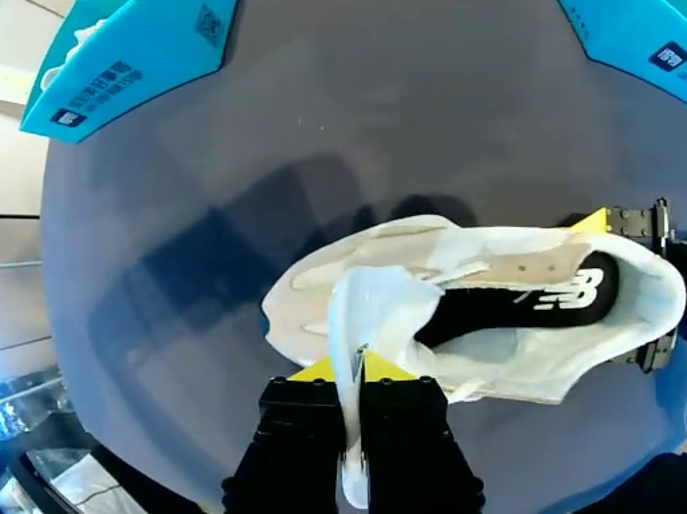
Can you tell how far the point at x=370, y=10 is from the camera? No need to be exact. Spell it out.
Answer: twenty centimetres
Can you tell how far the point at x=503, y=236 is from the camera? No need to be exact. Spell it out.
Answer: fourteen centimetres
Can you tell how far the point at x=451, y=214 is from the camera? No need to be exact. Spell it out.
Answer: twenty-one centimetres
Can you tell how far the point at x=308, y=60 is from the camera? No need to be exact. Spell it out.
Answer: twenty-two centimetres
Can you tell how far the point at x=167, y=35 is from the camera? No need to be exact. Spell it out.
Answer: sixteen centimetres
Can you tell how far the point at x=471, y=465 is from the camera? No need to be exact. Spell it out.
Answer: twenty-one centimetres
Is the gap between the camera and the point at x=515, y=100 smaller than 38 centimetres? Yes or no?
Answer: yes
